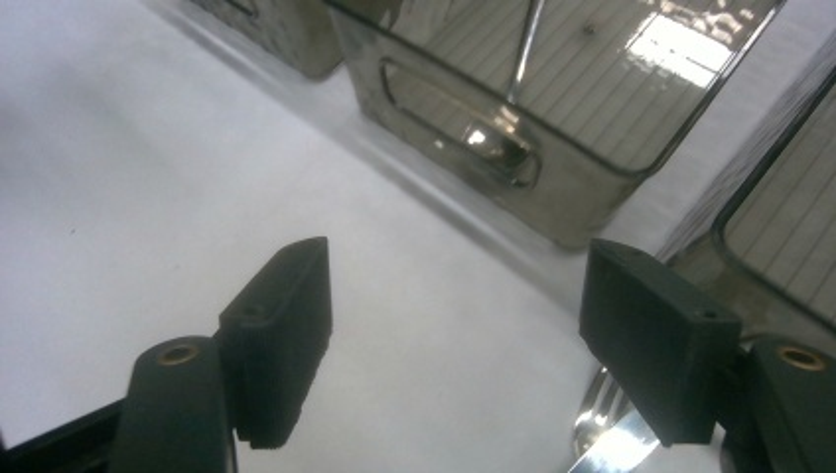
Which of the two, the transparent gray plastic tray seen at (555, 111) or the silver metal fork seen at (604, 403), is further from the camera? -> The transparent gray plastic tray
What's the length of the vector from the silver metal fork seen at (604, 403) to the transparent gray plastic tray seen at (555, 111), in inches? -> 6.0 inches
